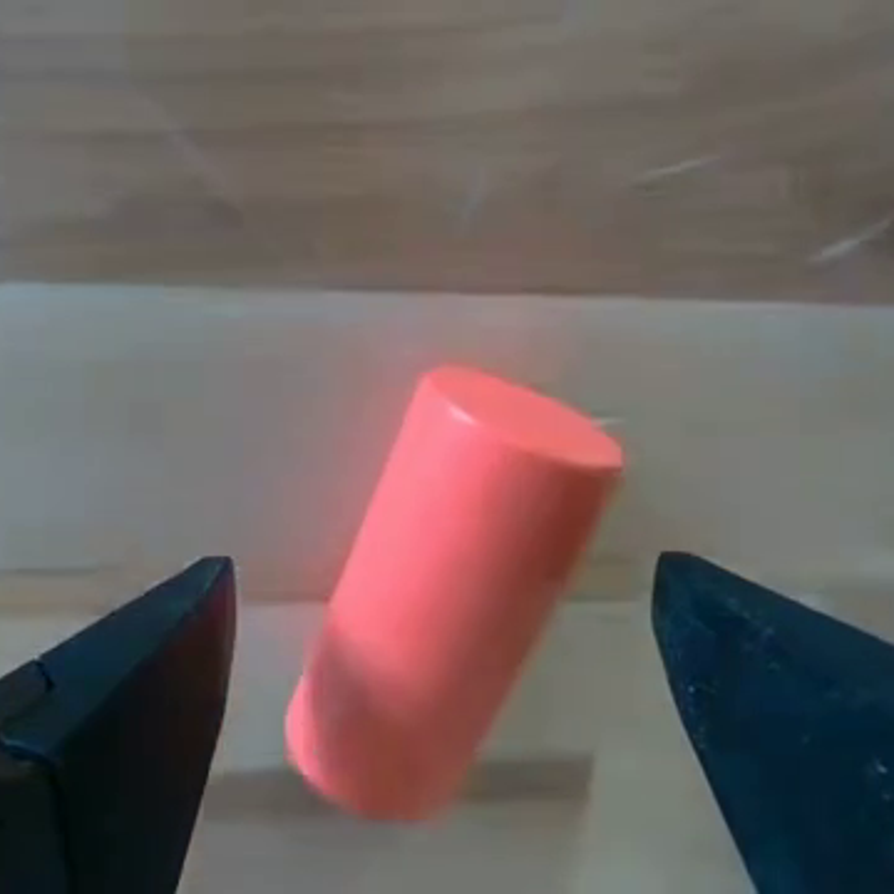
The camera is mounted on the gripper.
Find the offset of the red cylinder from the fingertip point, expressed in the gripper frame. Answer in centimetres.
Right: 0.5 centimetres, up: 1.8 centimetres, back: 0.2 centimetres.

